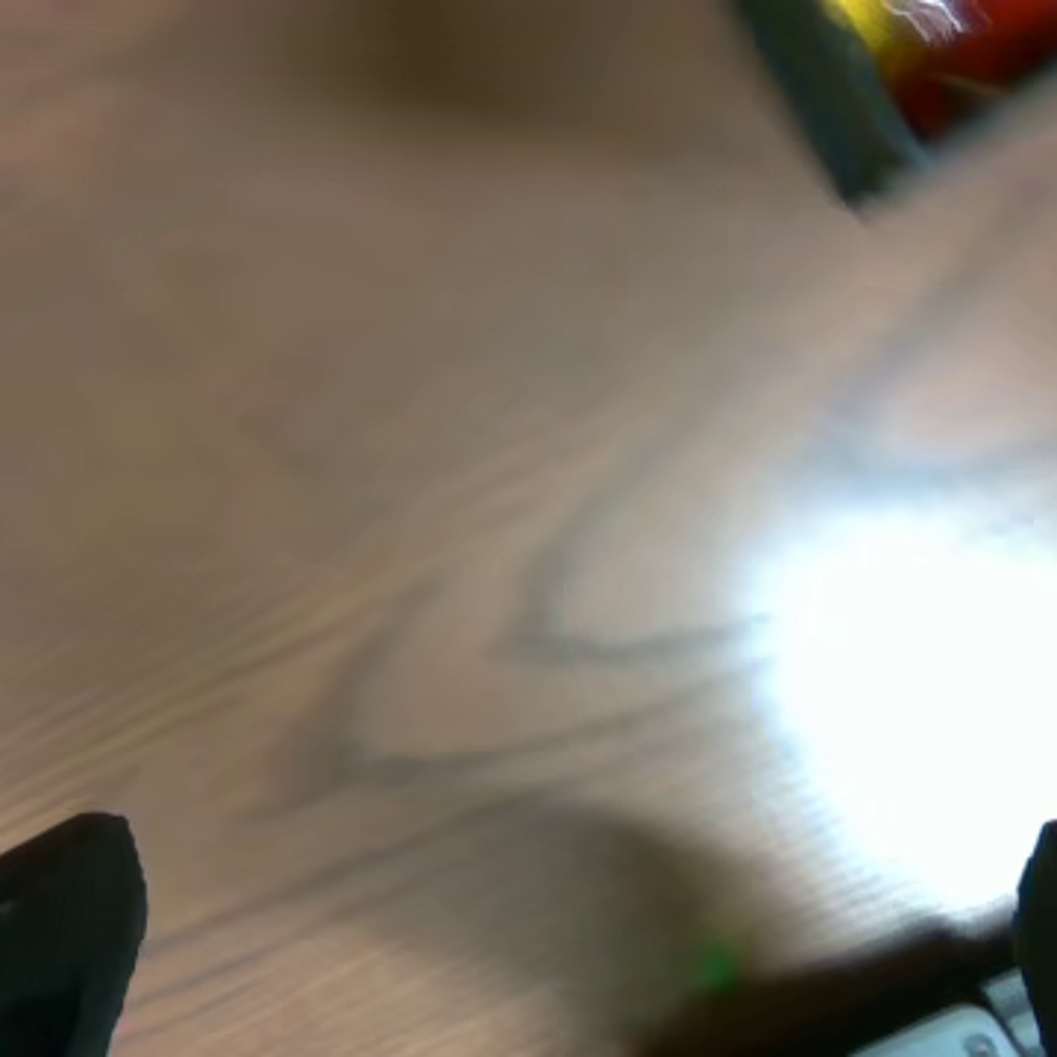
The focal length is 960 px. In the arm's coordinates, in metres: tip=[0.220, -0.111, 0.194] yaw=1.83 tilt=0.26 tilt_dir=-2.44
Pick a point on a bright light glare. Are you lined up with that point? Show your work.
Bright light glare: at (990, 691)
Where the gripper would land: (642, 491)
Gap right in the image ≈ 0.111 m
Gap up in the image ≈ -0.061 m
Image right, in the arm's axes = (cos(yaw), sin(yaw)) = (cos(1.83), sin(1.83)) = (-0.256, 0.967)
Image up, in the arm's axes = (-sin(yaw), cos(yaw)) = (-0.967, -0.256)
Move = gap right × image right + gap up × image up = 0.111 × (-0.256, 0.967) + (-0.061) × (-0.967, -0.256) = (0.031, 0.123) m
Target = tip + move = (0.220, -0.111) + (0.031, 0.123) = (0.251, 0.012) m
Distance to move = √(0.031² + 0.123²) = 0.127 m
Lined up (within 0.02 m)? 0.127 ≥ 0.02, so no
